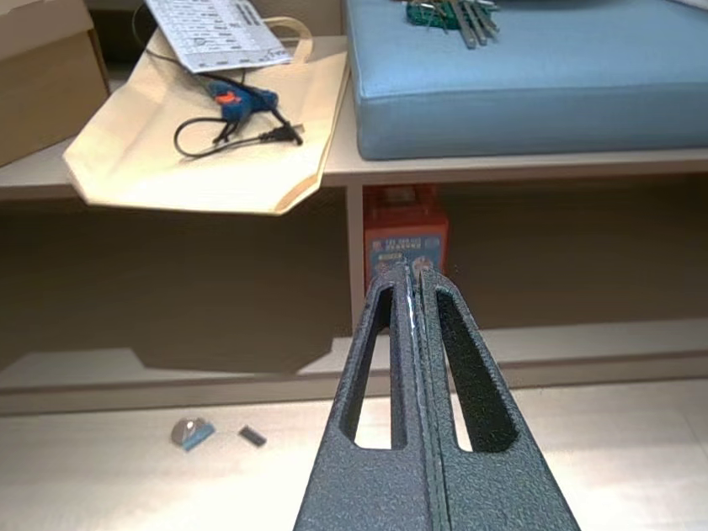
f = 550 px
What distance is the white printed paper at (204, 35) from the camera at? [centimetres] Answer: 81.5
